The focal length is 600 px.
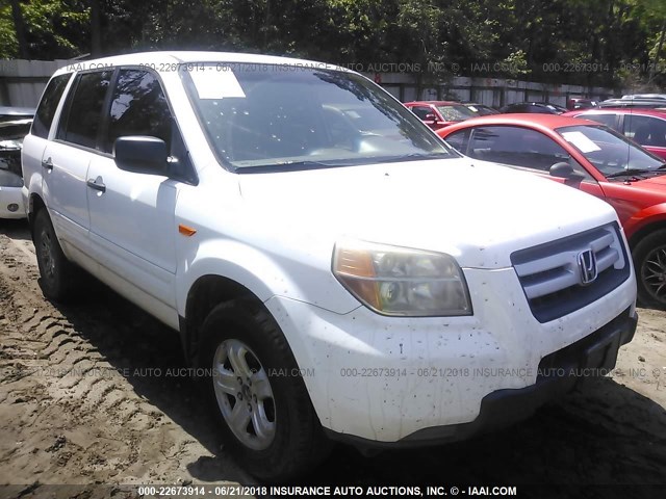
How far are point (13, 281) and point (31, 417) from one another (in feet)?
8.88

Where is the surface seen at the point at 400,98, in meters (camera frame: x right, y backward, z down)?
(2.97, -26.36, -6.69)

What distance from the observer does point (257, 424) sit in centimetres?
262

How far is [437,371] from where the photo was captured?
2072 mm

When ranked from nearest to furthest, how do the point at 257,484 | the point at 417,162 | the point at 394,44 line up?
the point at 257,484
the point at 417,162
the point at 394,44

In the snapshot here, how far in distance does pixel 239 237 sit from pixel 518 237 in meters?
1.12

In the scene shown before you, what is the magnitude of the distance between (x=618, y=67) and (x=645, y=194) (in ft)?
135

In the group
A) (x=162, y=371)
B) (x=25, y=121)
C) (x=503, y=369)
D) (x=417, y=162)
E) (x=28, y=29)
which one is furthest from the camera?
(x=28, y=29)

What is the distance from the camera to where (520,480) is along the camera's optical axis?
2.69 m

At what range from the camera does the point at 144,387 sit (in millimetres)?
3602

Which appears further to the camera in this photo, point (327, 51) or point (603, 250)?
point (327, 51)

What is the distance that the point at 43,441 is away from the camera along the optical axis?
9.93ft

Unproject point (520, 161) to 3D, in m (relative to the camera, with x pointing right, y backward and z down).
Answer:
(1.79, -5.68, -0.84)

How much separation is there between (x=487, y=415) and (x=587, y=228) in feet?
3.22

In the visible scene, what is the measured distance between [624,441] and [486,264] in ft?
5.08

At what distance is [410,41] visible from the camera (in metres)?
24.0

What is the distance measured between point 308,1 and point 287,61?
61.3ft

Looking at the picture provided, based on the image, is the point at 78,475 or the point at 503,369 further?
the point at 78,475

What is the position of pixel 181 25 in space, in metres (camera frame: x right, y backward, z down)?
(-4.76, -18.73, -7.05)

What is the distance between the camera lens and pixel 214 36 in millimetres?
19234

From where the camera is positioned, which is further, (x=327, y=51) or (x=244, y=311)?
(x=327, y=51)

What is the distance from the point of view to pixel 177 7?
18969 mm

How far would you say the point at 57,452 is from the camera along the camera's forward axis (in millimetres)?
2928
